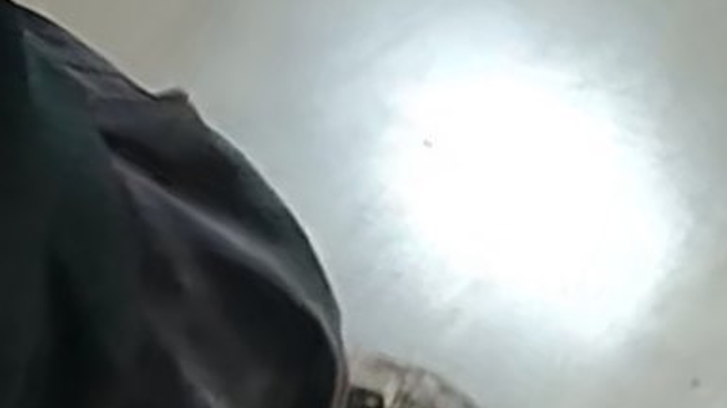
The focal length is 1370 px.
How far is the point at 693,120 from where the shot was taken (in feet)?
4.409

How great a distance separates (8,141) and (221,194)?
22.9cm

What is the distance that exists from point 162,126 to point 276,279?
0.128 meters

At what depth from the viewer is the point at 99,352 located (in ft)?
1.724

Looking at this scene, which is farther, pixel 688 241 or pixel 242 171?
pixel 688 241

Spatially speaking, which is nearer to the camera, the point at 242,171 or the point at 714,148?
the point at 242,171

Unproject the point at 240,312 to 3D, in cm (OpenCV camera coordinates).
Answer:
(-6.0, 5.3, 68.4)

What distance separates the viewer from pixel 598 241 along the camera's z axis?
135.6cm

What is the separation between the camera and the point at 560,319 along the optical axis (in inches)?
53.00

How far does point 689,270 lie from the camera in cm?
132.7

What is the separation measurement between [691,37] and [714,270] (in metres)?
0.235

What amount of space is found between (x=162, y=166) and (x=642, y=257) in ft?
2.694

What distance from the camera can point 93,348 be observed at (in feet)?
1.707

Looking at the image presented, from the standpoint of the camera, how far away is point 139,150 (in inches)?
23.39

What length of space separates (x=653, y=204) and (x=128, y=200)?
0.863 meters

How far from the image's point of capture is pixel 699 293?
4.330 ft

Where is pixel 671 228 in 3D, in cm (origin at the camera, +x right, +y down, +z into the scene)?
(30.5, 2.4, 133.7)

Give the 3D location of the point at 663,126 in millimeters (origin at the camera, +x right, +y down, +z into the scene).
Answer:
(300, -78, 1352)

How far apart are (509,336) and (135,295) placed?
2.689 feet

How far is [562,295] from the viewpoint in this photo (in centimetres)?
135.2
